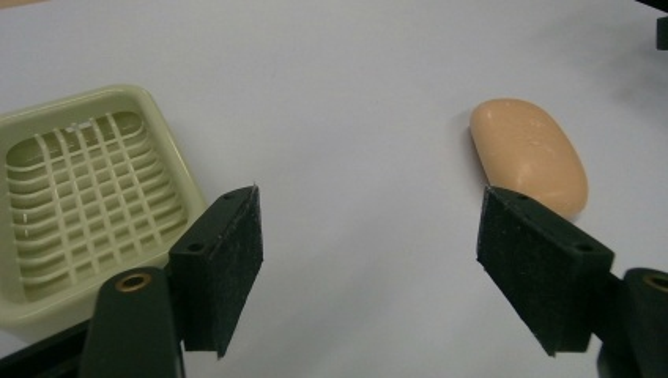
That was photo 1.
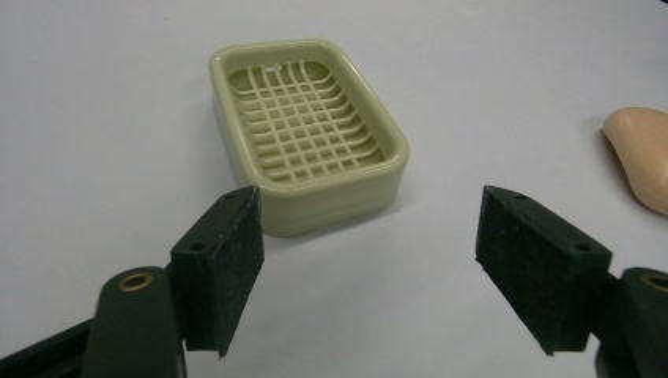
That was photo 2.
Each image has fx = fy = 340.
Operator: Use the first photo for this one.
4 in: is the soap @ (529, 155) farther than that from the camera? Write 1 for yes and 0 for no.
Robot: 1
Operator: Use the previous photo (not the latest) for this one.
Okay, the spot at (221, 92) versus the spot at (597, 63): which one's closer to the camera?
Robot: The spot at (221, 92).
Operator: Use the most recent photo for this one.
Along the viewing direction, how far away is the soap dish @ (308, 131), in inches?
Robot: Roughly 7.8 in.
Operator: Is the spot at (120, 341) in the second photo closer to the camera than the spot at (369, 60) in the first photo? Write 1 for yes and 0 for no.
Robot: 1
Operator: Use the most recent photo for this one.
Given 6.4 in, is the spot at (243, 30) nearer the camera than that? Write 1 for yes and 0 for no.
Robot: 0
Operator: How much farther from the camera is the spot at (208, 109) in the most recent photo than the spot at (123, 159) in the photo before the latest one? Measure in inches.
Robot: 1.3 in.
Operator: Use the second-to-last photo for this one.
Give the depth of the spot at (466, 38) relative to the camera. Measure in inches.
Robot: Roughly 12.1 in.
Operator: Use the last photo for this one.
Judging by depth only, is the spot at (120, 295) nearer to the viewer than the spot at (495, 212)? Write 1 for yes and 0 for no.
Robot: 1
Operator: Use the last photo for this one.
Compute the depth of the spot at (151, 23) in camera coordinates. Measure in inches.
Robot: Roughly 10.7 in.
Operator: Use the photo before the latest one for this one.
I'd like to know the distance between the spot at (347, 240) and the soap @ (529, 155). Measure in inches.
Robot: Roughly 4.4 in.
